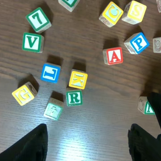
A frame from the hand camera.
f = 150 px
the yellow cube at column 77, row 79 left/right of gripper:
left
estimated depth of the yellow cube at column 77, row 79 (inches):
11
